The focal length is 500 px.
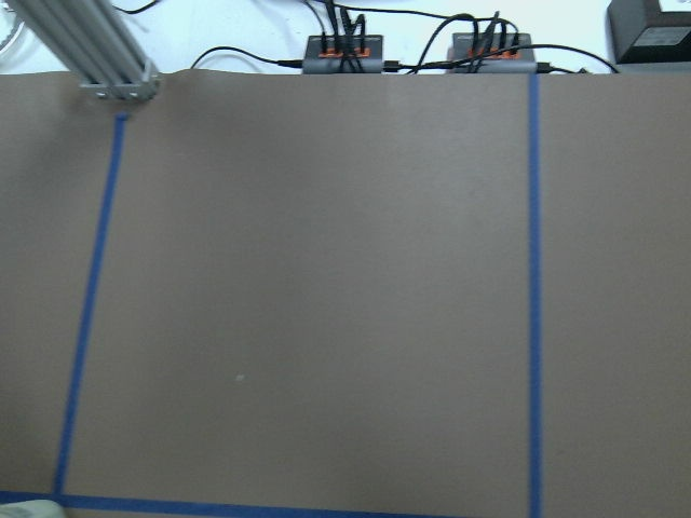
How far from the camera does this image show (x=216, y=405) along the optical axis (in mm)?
432

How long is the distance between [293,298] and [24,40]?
1.721ft

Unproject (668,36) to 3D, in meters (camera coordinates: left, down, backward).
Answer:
(-0.356, -0.244, -0.545)

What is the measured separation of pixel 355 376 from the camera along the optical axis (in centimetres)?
43.1

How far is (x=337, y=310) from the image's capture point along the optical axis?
444 millimetres

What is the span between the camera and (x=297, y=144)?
0.480 m

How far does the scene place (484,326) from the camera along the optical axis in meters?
0.433

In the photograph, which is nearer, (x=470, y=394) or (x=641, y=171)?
(x=470, y=394)

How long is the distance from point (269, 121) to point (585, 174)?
300 millimetres

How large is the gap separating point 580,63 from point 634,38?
0.060 metres

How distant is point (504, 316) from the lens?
1.424 ft

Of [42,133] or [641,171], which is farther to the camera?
[42,133]

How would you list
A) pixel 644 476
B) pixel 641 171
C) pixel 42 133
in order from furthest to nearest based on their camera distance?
pixel 42 133 > pixel 641 171 > pixel 644 476

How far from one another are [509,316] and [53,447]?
41.0cm

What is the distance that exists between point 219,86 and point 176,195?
0.118 metres

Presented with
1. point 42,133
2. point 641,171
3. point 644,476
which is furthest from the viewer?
point 42,133

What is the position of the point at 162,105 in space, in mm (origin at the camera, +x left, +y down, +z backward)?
(181, -152, -496)

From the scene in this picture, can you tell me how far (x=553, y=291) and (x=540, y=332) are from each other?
1.50 inches

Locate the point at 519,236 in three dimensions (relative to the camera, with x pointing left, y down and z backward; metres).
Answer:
(-0.157, -0.019, -0.449)

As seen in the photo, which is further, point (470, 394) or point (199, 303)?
point (199, 303)

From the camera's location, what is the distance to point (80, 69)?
0.460 metres

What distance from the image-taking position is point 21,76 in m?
0.516

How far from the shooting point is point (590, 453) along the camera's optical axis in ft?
1.331
